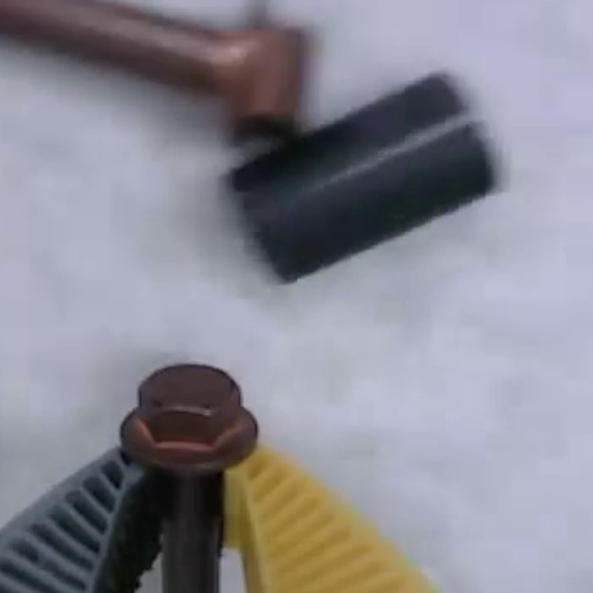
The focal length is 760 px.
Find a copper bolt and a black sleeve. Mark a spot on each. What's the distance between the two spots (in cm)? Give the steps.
Copper bolt: at (187, 420), depth: about 11.8 cm
Black sleeve: at (360, 200), depth: about 11.9 cm
Difference across the image: about 4.4 cm
Depth difference = 11.9 - 11.8 = 0.1 cm
Total distance = sqrt(difference across the image^2 + depth difference^2) = sqrt(4.4^2 + 0.1^2) = 4.4 cm
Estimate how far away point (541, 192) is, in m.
0.128
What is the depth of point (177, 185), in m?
0.129
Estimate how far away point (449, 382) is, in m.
0.142
